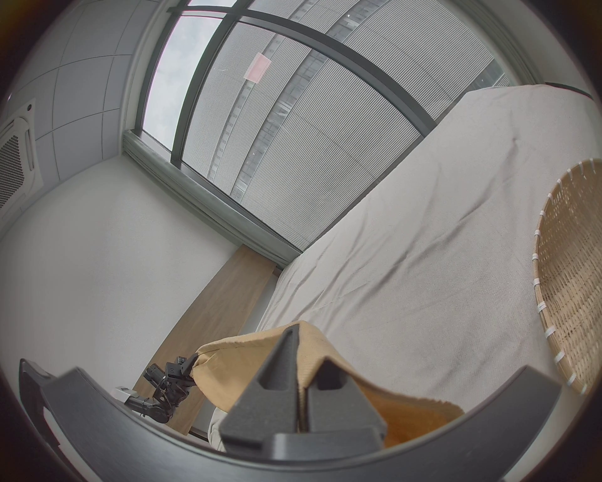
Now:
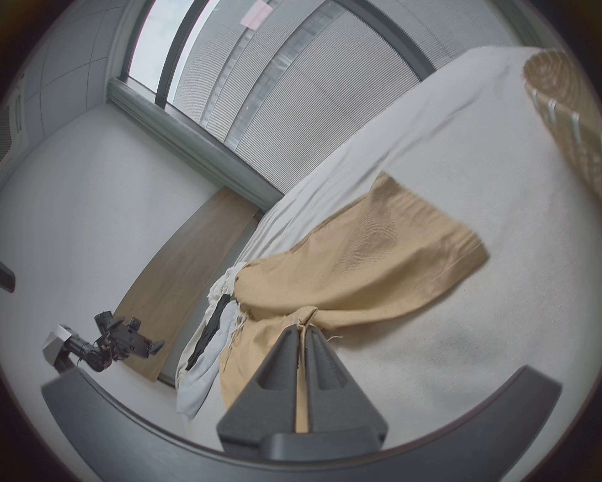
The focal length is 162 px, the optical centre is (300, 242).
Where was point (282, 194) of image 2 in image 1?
[299, 250]
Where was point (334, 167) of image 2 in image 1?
[351, 238]
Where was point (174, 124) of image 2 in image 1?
[190, 185]
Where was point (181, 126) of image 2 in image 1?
[197, 188]
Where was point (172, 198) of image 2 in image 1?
[194, 259]
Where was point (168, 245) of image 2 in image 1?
[193, 307]
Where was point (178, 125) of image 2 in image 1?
[195, 187]
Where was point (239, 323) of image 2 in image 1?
hidden
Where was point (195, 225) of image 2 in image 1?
[217, 286]
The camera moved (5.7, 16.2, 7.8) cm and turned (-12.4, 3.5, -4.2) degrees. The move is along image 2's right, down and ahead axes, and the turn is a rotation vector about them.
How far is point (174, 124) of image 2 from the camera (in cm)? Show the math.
In image 1: (190, 185)
Lens distortion: too large to triangulate
Depth ≈ 93.8 cm
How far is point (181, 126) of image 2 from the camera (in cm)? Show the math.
In image 1: (197, 188)
Lens distortion: too large to triangulate
Depth ≈ 96.5 cm
